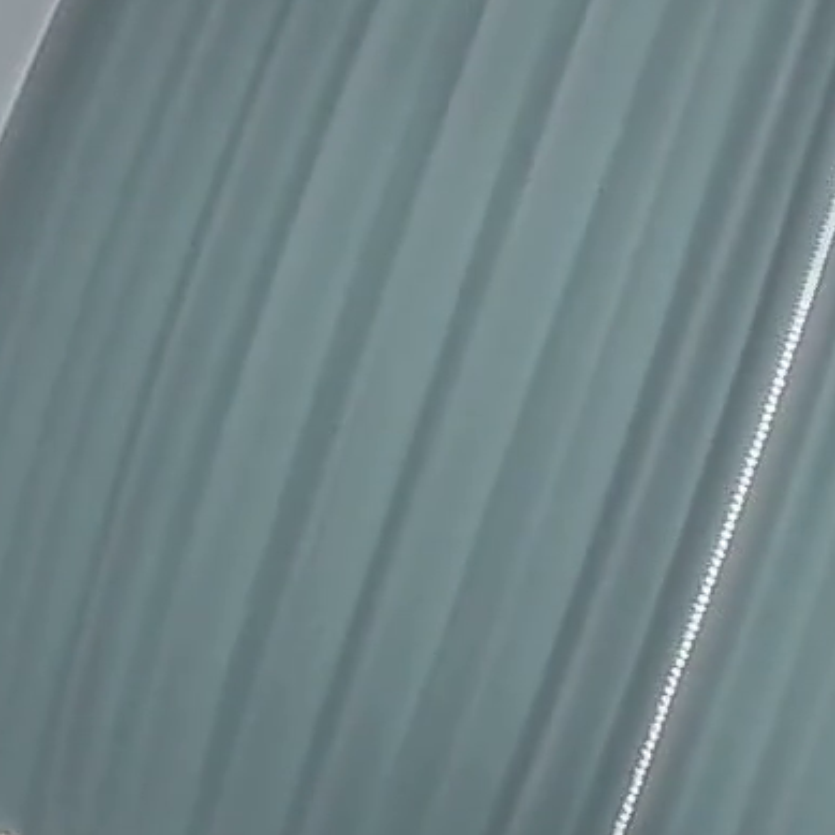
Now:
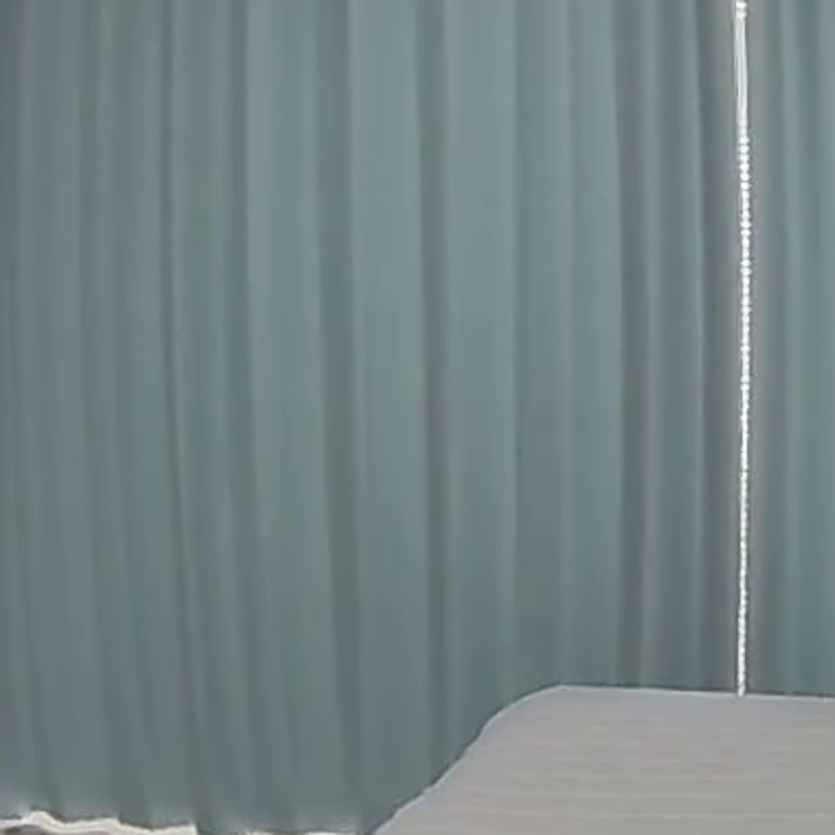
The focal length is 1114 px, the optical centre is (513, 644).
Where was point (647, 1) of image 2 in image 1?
[739, 200]
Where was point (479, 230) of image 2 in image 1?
[496, 365]
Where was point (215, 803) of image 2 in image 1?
[46, 826]
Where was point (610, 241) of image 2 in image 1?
[619, 423]
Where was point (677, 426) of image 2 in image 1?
[620, 625]
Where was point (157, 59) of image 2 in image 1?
[249, 77]
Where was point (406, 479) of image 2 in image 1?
[339, 582]
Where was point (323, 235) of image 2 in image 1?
[344, 313]
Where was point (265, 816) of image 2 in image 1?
out of view
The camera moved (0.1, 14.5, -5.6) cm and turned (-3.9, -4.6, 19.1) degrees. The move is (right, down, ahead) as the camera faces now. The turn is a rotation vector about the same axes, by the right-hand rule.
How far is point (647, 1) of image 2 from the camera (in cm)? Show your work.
Match in image 1: (739, 200)
Lens distortion: too large to triangulate
Depth by eye ≈ 187.1 cm
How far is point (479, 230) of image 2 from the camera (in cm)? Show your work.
Match in image 1: (496, 365)
Lens distortion: too large to triangulate
Depth by eye ≈ 199.2 cm
